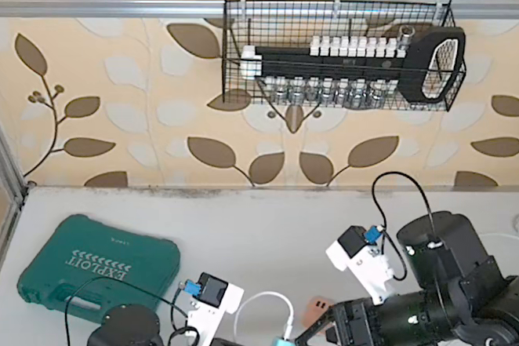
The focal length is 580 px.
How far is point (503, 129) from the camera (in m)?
1.139
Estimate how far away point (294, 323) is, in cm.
67.3
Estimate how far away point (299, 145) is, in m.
1.178
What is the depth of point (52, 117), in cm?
112.8
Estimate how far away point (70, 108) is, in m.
1.111
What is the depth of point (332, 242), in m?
0.653
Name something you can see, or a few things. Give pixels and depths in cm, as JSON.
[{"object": "black socket set rail", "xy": [288, 76], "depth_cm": 86.9}, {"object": "green plastic tool case", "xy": [85, 268], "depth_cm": 104.0}]
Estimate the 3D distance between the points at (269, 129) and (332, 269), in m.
0.564
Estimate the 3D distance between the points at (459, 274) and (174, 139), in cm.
77.4
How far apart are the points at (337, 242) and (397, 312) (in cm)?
10.6
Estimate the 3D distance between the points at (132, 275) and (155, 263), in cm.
5.3
